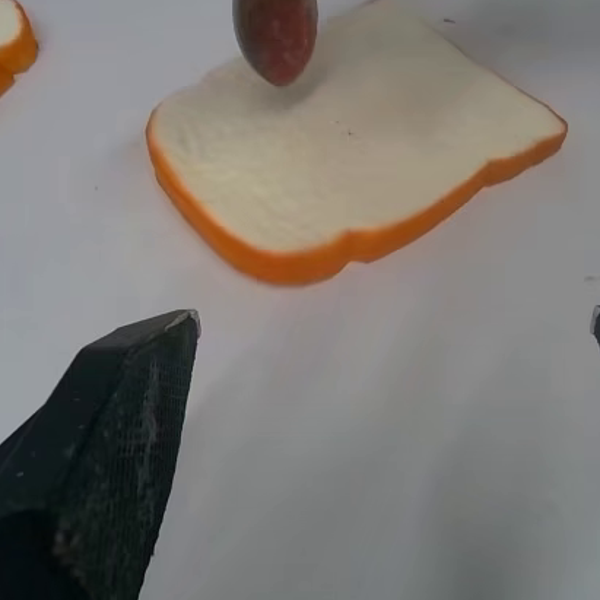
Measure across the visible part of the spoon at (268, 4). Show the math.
True size ~ 2.6 cm
Edge pixels: (232, 4), (317, 4)
Size in pixels = 317 - 232 = 85 px
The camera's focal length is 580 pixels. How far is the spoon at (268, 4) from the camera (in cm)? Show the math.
Distance = focal length * true size / size in pixels = 580 * 2.6 / 85 = 17.7 cm
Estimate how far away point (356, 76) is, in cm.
22.6
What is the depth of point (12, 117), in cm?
21.7
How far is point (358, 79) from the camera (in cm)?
22.5
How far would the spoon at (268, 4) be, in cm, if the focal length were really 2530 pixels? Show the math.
Distance = focal length * true size / size in pixels = 2530 * 2.6 / 85 = 77.4 cm
